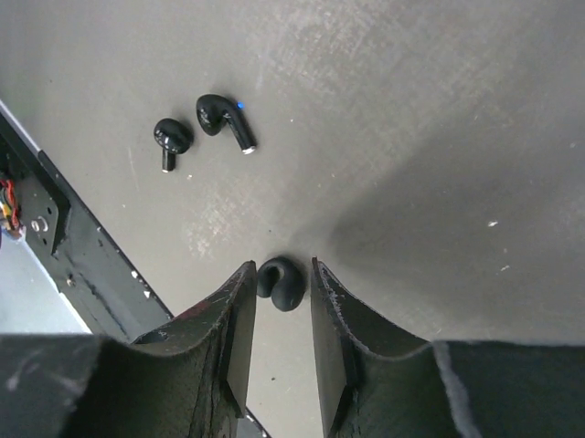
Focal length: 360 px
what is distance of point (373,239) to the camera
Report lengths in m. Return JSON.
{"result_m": 0.142}
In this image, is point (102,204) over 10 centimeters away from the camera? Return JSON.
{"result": true}
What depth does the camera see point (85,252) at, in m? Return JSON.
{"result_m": 0.284}
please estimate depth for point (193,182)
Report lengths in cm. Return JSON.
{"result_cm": 19.0}
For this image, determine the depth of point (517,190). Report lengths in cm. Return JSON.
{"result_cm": 10.9}
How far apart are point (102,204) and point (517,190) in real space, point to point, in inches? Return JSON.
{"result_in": 9.7}
